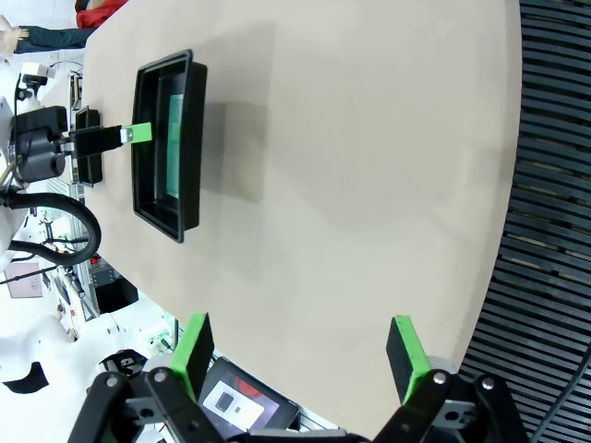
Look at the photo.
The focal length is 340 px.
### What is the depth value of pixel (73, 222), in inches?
Somewhere near 60.8 in.

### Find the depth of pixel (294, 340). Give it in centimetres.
Somewhere near 35.5 cm.

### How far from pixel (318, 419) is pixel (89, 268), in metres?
Just about 1.687 m.

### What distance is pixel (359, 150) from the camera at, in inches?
It's 10.2 in away.

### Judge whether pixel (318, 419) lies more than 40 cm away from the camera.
Yes

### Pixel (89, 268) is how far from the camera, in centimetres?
Roughly 167.6 cm.

